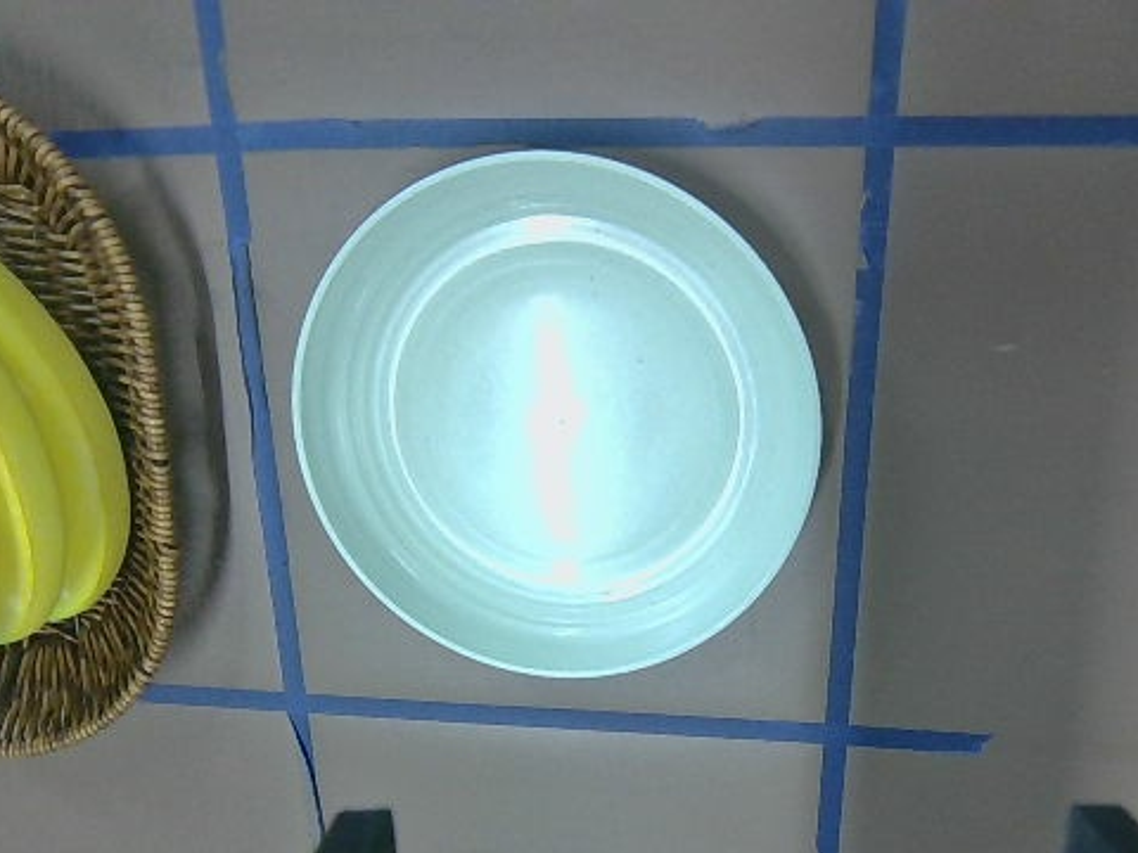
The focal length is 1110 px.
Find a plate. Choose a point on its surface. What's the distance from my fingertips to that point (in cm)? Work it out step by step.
Where the fingertips would meet: pixel (725, 835), depth ≈ 15.9 cm
Plate: pixel (558, 389), depth ≈ 41.9 cm
Ahead = object depth - fingertip depth = 41.9 - 15.9 = 26.0 cm
Right of the fingertips ≈ -4.5 cm
Down from the fingertips ≈ -10.5 cm
Distance = sqrt(ahead^2 + right^2 + down^2) = sqrt(26.0^2 + (-4.5)^2 + (-10.5)^2) = 28.4 cm
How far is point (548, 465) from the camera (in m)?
0.430
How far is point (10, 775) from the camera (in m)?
0.529
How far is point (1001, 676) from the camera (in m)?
0.446
